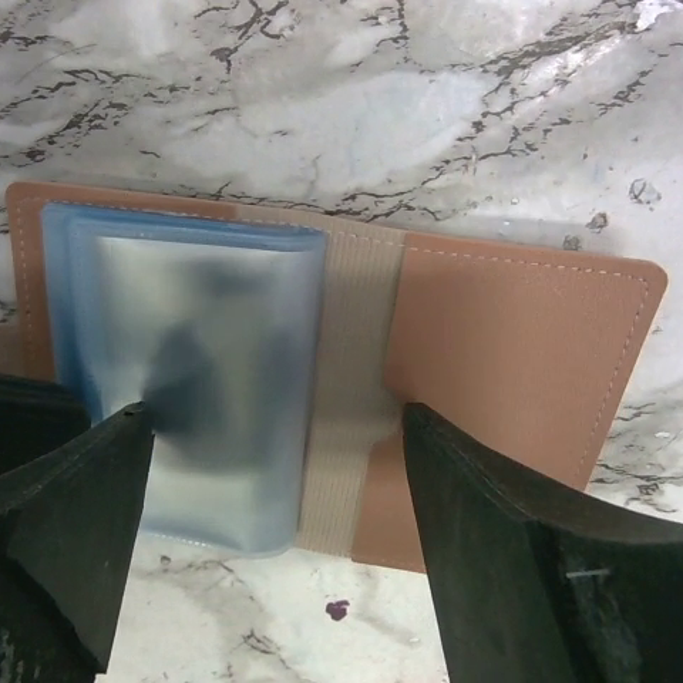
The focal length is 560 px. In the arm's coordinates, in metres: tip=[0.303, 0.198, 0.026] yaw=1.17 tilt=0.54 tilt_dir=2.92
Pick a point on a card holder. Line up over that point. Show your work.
Card holder: pixel (187, 316)
Where the gripper would land: (275, 418)
Offset right in the image: about -0.020 m
Offset up in the image: about 0.029 m
Image right, in the arm's axes = (cos(yaw), sin(yaw)) = (cos(1.17), sin(1.17)) = (0.390, 0.921)
Image up, in the arm's axes = (-sin(yaw), cos(yaw)) = (-0.921, 0.390)
Move = offset right * image right + offset up * image up = -0.020 * (0.390, 0.921) + 0.029 * (-0.921, 0.390) = (-0.035, -0.007) m
Goal = tip + move = (0.303, 0.198) + (-0.035, -0.007) = (0.268, 0.191) m
Length of the move = sqrt((-0.035)^2 + (-0.007)^2) = 0.036 m
Already lined up (within 0.02 m)? 0.036 >= 0.02, so no
